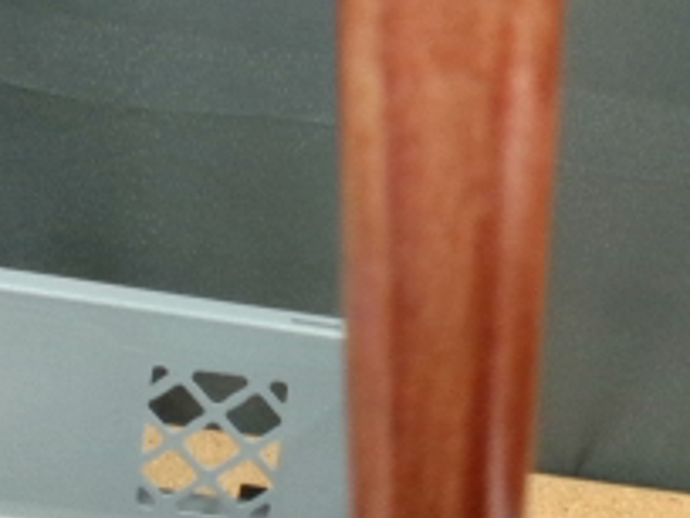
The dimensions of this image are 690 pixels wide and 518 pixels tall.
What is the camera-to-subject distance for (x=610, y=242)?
59.7 centimetres

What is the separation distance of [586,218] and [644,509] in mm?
185

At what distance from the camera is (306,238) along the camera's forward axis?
594 mm

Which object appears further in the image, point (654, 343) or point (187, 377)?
point (654, 343)

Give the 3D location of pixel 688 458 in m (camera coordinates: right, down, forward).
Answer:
(0.216, 0.125, 0.663)

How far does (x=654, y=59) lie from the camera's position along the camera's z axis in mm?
550

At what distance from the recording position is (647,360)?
2.073 feet

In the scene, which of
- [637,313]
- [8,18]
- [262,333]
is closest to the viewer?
[262,333]

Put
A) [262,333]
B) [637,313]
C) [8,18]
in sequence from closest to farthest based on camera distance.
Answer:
1. [262,333]
2. [8,18]
3. [637,313]

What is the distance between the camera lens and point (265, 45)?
0.544 m

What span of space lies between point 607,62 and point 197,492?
304 mm

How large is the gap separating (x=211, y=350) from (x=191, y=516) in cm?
8.7

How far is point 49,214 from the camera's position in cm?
58.1

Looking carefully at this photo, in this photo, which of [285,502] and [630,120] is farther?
[630,120]

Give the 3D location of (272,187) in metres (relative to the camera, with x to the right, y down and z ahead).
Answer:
(-0.041, -0.040, 0.580)

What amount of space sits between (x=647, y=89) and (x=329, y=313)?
0.722 ft

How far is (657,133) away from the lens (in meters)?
0.569

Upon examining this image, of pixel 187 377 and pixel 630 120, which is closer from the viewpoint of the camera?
pixel 187 377

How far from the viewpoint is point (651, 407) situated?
2.121ft

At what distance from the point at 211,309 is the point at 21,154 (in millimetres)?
192

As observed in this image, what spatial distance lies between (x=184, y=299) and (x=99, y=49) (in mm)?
170

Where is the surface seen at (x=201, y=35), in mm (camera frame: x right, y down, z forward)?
(-75, -117, 539)

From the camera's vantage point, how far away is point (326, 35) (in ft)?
1.783
